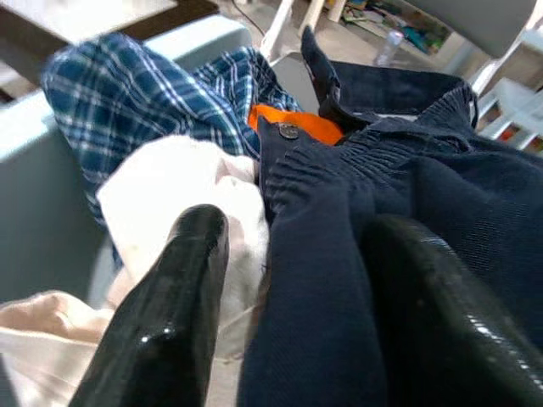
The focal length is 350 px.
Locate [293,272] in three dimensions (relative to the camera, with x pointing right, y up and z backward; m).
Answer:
(0.005, -0.017, -0.085)

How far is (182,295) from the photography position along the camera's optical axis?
6.2cm

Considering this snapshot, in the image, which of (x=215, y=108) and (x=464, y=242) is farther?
(x=215, y=108)

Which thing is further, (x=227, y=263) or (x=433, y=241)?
(x=227, y=263)

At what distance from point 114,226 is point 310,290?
7.0 centimetres

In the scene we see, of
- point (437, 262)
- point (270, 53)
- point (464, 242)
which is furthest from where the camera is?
point (270, 53)

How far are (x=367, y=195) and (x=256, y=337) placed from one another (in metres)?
0.060

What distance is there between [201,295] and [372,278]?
0.045 m

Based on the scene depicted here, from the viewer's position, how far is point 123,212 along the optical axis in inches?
4.44

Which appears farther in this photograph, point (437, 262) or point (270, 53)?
point (270, 53)

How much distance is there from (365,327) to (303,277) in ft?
0.060

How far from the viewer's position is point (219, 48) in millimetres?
281

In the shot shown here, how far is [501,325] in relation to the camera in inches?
2.23

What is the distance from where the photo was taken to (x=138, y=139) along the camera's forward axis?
0.189 metres

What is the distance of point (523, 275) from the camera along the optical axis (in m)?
0.090

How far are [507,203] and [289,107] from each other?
206 mm

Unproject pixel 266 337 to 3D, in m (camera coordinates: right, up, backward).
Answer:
(-0.002, -0.028, -0.074)

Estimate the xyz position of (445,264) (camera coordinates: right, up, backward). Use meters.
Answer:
(0.034, -0.012, -0.069)

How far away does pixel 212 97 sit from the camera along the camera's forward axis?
177 millimetres

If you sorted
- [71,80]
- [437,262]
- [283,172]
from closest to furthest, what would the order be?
[437,262]
[283,172]
[71,80]

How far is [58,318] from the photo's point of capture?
103 millimetres

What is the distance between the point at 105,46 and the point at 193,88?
0.046 m

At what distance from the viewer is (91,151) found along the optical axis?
0.567ft
